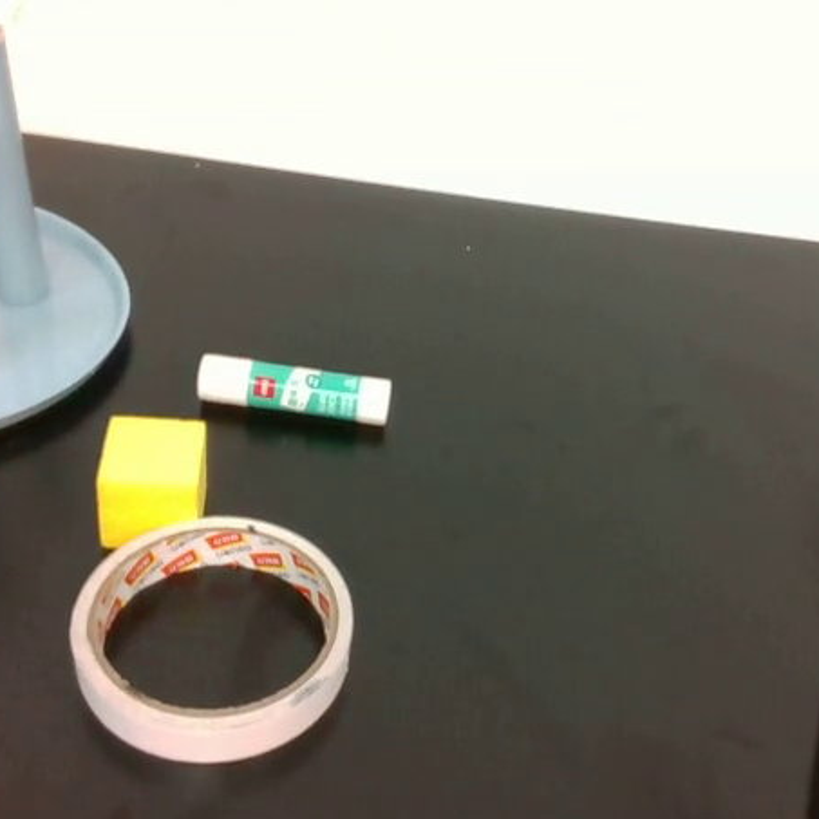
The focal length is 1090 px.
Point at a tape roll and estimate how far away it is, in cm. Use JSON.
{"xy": [165, 731], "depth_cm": 34.3}
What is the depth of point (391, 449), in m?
0.476
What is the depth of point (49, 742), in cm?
34.9
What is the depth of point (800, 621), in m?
0.438
